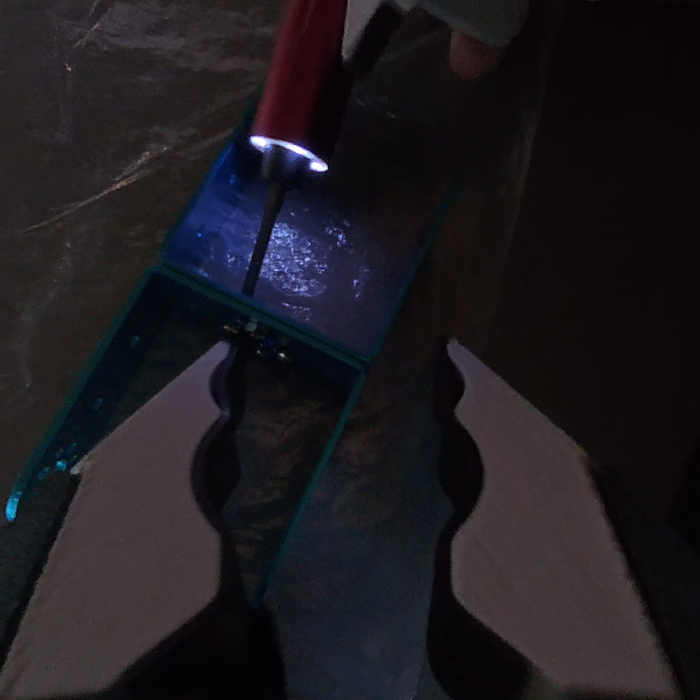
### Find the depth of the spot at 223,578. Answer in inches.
2.8 in

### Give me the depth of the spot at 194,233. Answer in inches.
6.1 in

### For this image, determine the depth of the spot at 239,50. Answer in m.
0.184 m

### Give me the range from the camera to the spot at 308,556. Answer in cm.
14.3 cm

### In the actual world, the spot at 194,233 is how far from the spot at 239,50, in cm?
6.7 cm

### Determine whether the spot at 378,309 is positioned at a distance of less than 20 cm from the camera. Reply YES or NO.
YES

